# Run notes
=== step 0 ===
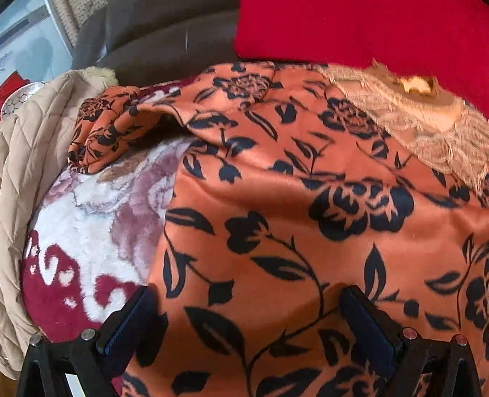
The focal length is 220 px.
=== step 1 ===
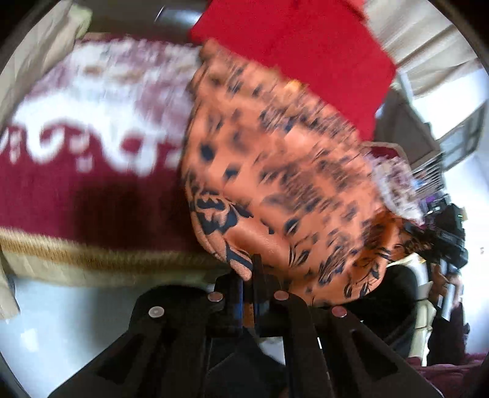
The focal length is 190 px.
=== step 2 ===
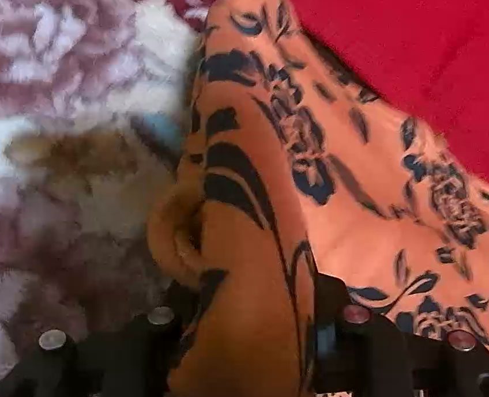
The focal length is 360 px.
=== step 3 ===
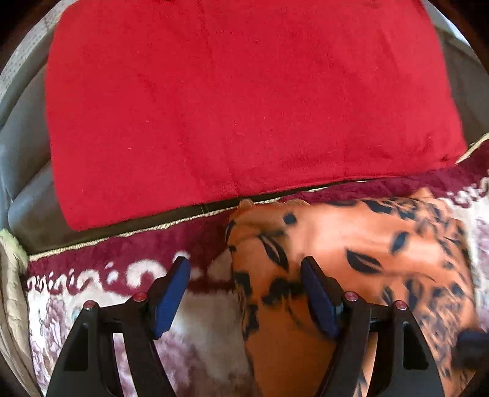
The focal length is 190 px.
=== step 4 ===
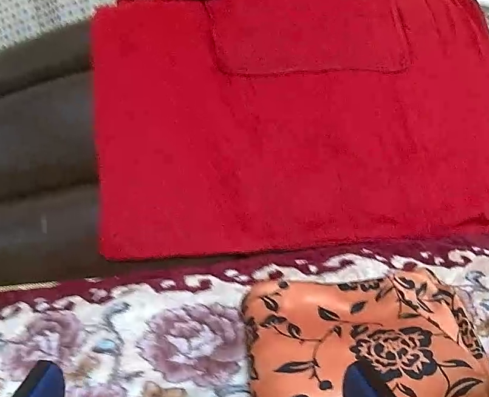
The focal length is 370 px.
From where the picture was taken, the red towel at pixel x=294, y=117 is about 0.652 meters away.
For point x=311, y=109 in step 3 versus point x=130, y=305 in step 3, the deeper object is point x=311, y=109 in step 3.
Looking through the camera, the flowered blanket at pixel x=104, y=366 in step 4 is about 0.381 meters away.
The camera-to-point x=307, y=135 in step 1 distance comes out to 0.284 meters.
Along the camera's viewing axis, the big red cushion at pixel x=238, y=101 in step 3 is 0.201 meters out.
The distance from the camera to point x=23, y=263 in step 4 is 0.588 meters.
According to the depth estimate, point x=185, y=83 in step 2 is 0.209 meters from the camera.
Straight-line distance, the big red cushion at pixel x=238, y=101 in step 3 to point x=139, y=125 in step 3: 0.132 meters.
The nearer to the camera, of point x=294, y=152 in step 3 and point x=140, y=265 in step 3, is point x=140, y=265 in step 3.
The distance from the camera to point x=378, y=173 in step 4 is 0.629 meters.
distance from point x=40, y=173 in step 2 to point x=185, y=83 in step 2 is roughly 0.106 meters
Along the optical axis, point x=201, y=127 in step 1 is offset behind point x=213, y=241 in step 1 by 0.057 meters.
